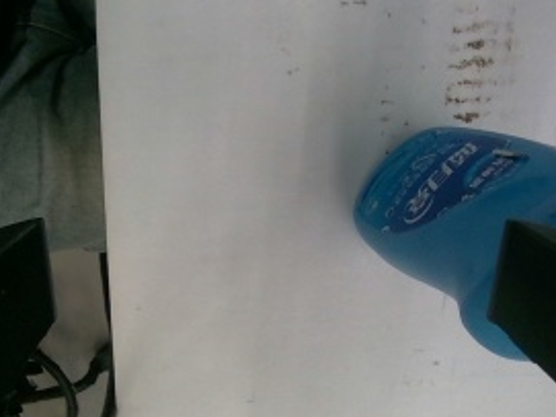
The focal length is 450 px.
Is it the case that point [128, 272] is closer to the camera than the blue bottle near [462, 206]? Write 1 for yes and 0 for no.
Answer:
0
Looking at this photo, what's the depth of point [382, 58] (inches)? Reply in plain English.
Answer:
Close to 11.4 in.
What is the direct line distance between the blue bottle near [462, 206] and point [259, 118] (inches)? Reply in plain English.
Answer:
I'd say 5.4 in.
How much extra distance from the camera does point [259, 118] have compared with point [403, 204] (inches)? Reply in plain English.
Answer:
Close to 1.7 in.
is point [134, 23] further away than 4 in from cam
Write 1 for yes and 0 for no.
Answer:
1
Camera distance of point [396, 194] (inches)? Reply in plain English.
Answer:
10.1 in, roughly.
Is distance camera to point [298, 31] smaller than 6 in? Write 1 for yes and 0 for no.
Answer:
0
